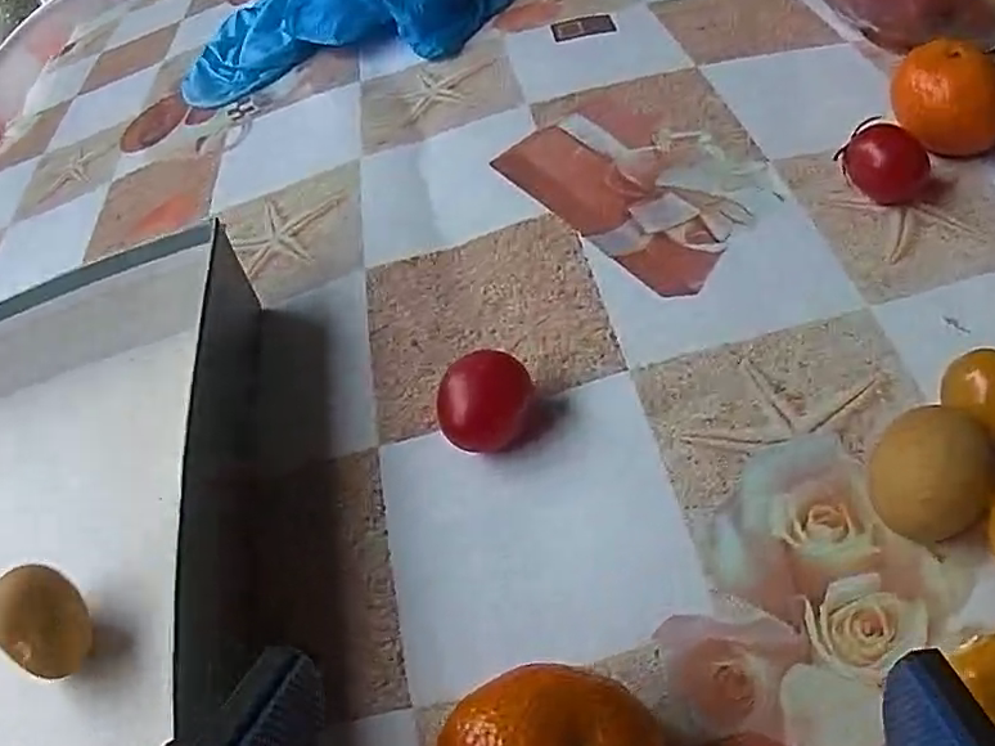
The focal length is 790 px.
- Calculate the distance from the tan fruit near x=40, y=620 to the red tomato near x=482, y=394. (Unit: cm) Digits only.
= 11.3
- Tell me the width of the red tomato near x=482, y=394 in the real world. (Unit: cm) Digits only.
= 2.1
- For this image, determine the depth of the red tomato near x=482, y=394. (Unit: cm) Digits only.
= 16.9
